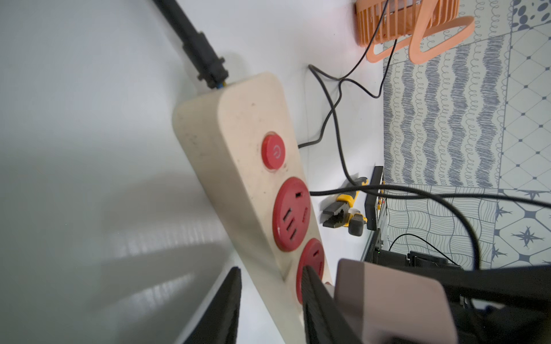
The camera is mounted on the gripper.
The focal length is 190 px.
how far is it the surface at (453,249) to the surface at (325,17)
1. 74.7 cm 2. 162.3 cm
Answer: 1. 74.7 cm
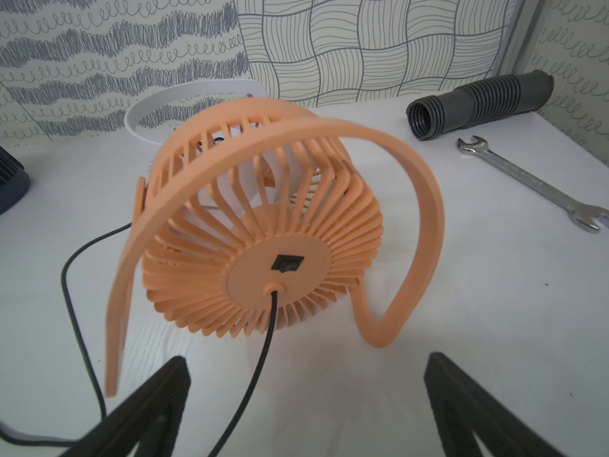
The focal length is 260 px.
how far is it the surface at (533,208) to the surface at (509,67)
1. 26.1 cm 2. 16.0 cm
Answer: 1. 26.1 cm
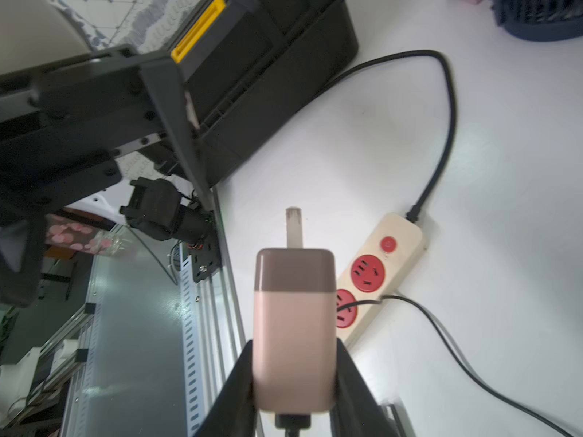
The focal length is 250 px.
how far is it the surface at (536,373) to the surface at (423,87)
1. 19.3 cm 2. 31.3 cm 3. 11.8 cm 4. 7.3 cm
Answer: 2. 31.3 cm
